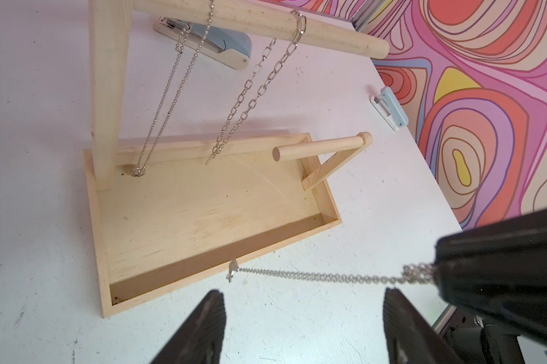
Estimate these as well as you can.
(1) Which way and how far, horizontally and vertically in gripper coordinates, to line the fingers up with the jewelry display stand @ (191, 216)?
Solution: left by 13.7 centimeters / down by 13.2 centimeters
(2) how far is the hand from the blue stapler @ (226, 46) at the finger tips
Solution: 43.4 centimeters
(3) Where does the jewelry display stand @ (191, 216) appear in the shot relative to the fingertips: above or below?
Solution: above
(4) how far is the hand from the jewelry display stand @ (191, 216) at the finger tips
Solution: 27.8 centimeters
